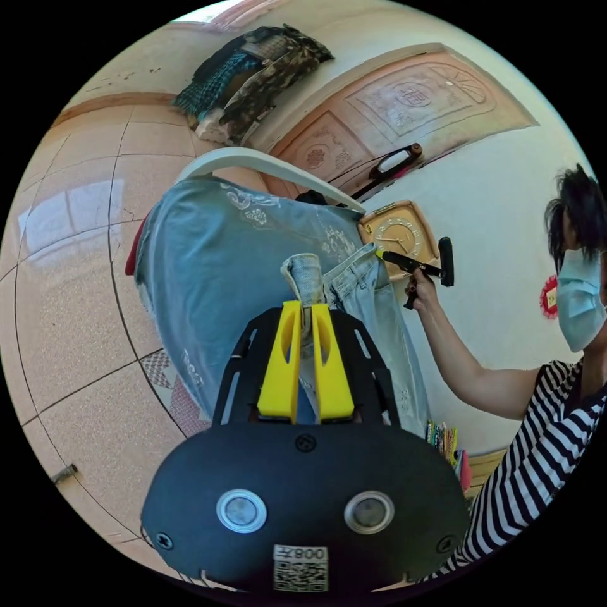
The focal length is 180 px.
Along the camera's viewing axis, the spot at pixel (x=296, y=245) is 19 in out.
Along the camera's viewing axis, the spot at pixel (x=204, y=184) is 11 in out.
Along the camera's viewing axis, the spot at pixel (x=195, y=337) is 10 in out.
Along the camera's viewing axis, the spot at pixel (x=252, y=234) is 15 in out.
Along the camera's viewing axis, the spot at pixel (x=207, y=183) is 11 in out.
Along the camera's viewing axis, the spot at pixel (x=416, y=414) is 34 in out.
